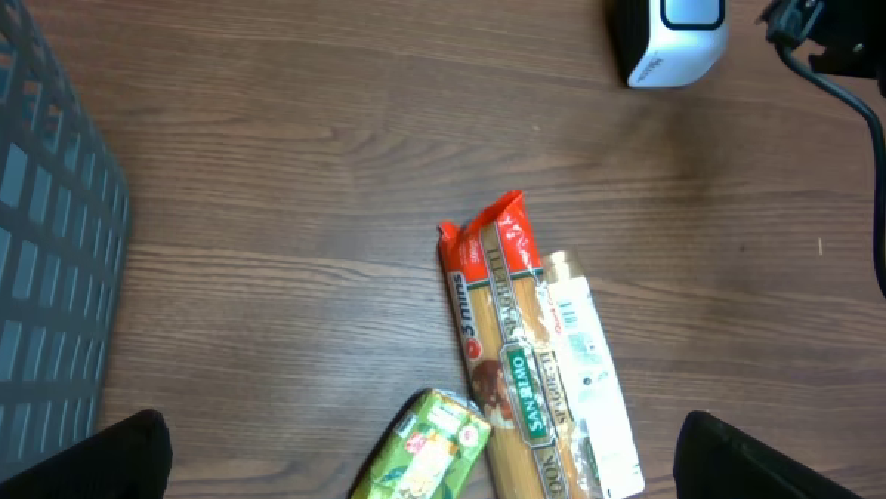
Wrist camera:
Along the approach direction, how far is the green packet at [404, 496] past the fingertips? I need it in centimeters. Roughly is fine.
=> 17 cm.
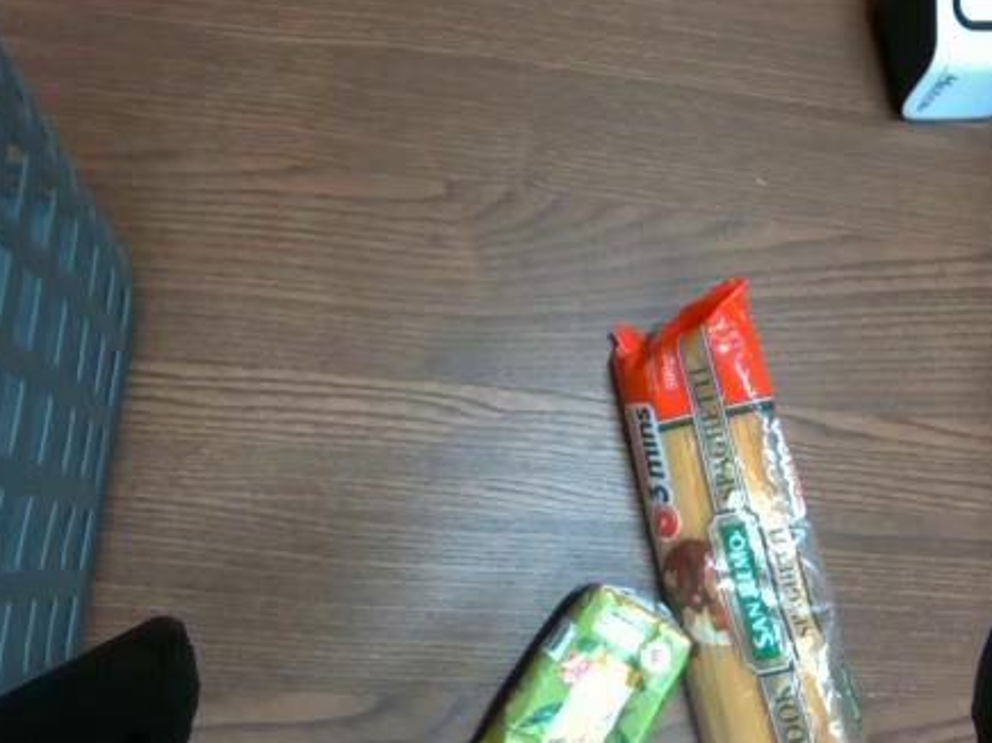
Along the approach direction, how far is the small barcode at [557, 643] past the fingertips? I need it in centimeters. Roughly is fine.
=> 20 cm.
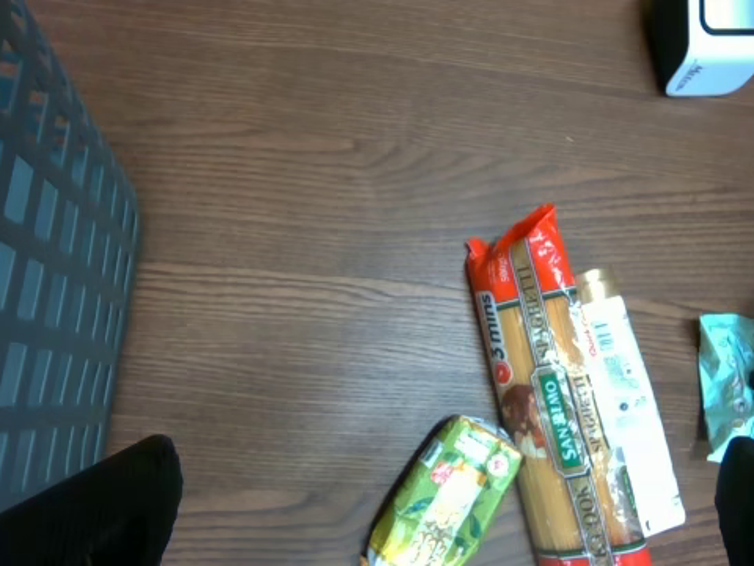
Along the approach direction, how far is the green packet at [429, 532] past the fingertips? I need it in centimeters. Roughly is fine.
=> 17 cm.
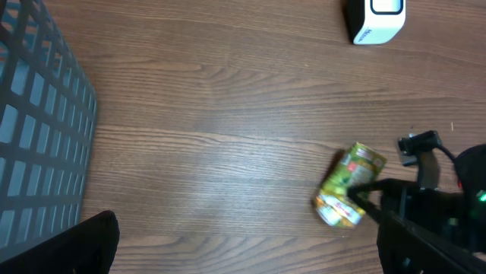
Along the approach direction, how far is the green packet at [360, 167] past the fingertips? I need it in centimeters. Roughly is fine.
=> 27 cm.
